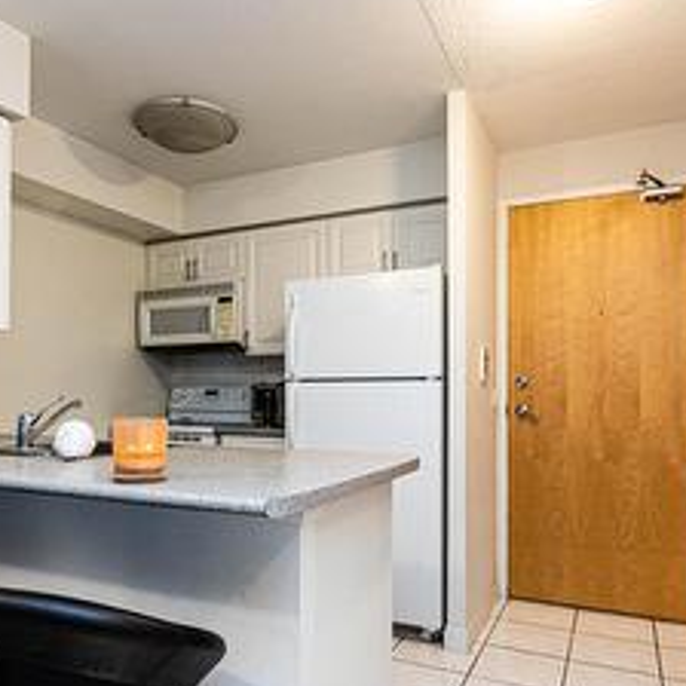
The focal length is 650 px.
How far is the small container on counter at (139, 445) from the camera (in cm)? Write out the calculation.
Endpoints: (139, 416), (139, 482)
Real span ≈ 13.8 cm
Span in the image = 482 − 416 = 66 px
Distance from the camera = focal length × real span ÷ span in the image = 650 × 13.8 ÷ 66 = 135.9 cm
